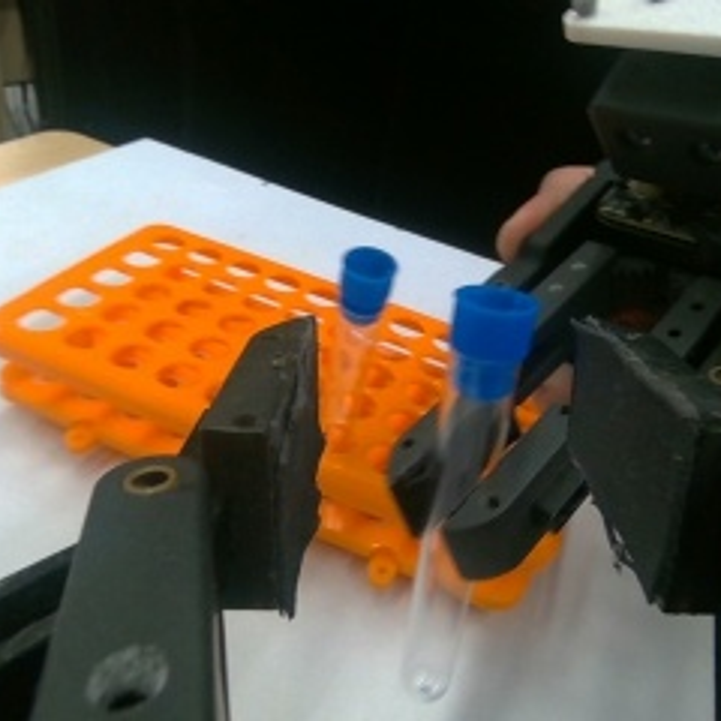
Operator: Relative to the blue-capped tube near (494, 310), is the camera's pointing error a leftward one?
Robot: yes
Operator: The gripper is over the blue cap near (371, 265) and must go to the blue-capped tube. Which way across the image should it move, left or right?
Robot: right
